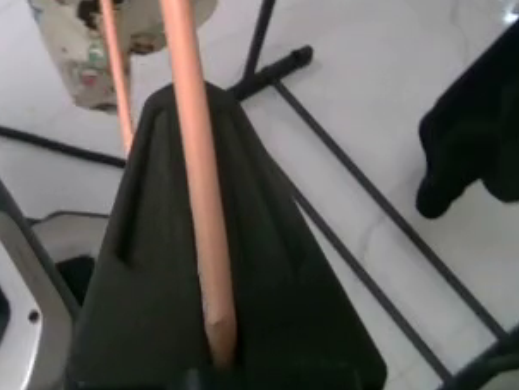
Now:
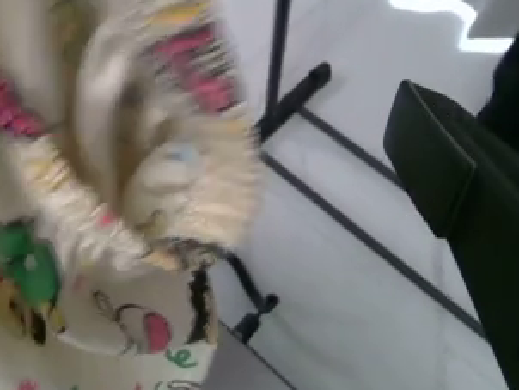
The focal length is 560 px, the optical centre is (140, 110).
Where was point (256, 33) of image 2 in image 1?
[254, 8]
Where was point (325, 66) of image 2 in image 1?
[308, 49]
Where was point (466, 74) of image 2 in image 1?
[433, 85]
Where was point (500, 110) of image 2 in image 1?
[441, 100]
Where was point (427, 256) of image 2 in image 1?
[355, 233]
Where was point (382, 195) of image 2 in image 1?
[330, 172]
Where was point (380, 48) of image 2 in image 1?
[362, 46]
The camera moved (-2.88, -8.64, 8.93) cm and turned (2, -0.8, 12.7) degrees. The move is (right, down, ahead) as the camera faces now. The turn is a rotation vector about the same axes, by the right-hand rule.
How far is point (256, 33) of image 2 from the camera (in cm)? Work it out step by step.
Match in image 1: (254, 8)
Lens distortion: small
Without the rotation = (254, 8) rotated by (-2, 0.8, -12.7) degrees = (238, 4)
Parallax in y = 4 - 33 = -29 px
Pixels from centre = 4 - 110 = -106 px
Depth = (focal length · move down - pixels from centre · move ahead) / parallax = (560 · (-8.64) - (-106) · 8.93) / (-29) = (-4838.4 - (-946.58)) / (-29) = -3891.82 / (-29) = 134.2 cm
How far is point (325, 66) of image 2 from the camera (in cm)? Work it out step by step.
Match in image 1: (308, 49)
Lens distortion: small
Without the rotation = (308, 49) rotated by (-2, 0.8, -12.7) degrees = (300, 32)
Parallax in y = 32 - 66 = -34 px
Pixels from centre = 32 - 110 = -78 px
Depth = (focal length · move down - pixels from centre · move ahead) / parallax = (560 · (-8.64) - (-78) · 8.93) / (-34) = (-4838.4 - (-696.54)) / (-34) = -4141.86 / (-34) = 121.8 cm
